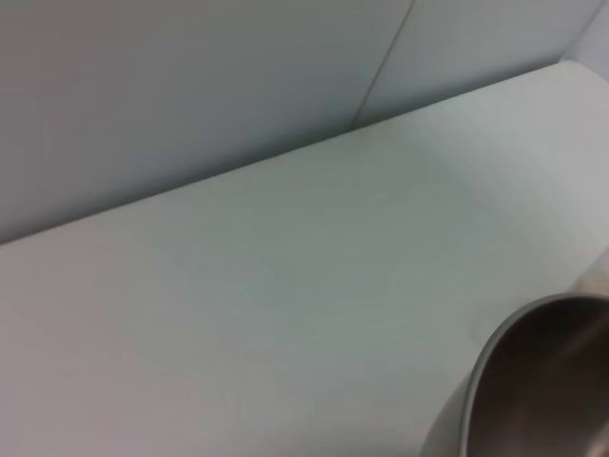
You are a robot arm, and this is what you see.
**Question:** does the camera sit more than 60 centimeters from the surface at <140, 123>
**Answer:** no

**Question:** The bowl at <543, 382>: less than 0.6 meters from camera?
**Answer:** yes

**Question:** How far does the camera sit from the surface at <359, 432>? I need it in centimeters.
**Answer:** Measured from the camera, the surface at <359, 432> is 31.0 centimeters away.

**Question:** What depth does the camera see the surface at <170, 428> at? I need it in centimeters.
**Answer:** Seen from the camera, the surface at <170, 428> lies at a depth of 28.1 centimeters.

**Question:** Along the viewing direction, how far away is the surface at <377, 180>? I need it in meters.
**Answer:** The surface at <377, 180> is at a depth of 0.459 meters.

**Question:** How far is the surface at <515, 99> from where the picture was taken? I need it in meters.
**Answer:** The distance between the lens and the surface at <515, 99> is 0.622 meters.

